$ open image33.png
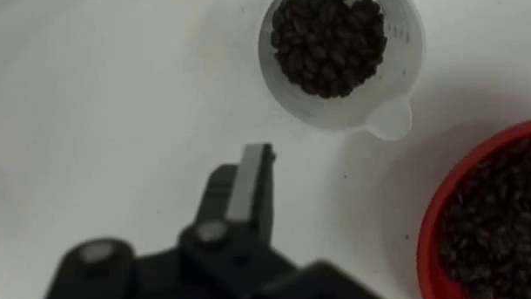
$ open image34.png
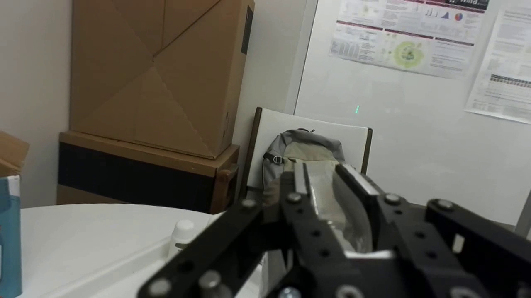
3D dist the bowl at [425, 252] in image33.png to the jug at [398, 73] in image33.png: 10.6 cm
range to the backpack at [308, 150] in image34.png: 103.6 cm
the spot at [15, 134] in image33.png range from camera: 40.7 cm
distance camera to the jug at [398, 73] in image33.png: 36.8 cm
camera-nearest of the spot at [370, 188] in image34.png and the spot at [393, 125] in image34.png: The spot at [370, 188] in image34.png
